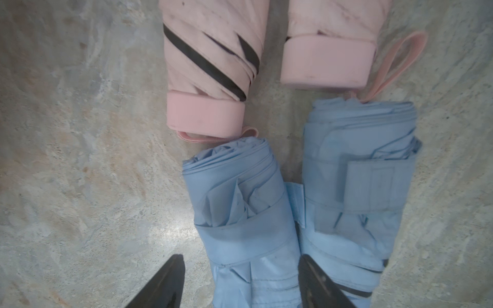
Hand frame: the fabric at x=233, y=179's up/down offset from the tool axis? Report lengths in mm. Tell me briefly.
Move 29 mm up.
Which way, and how far, should the hand shift sideways to be centered on the fabric at x=233, y=179? Report lengths in mm. Reply in plain English.
5 mm to the left to line up with the fabric at x=233, y=179.
In the direction the gripper is pointing, how far off is the fabric at x=233, y=179? Report lengths in mm. Tell me briefly.
Close to 32 mm.
